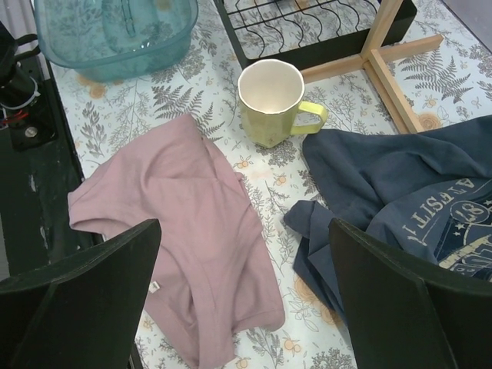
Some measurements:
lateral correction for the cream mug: right
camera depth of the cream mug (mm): 392
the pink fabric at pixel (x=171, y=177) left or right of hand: left
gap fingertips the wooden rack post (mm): 441
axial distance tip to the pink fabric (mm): 191
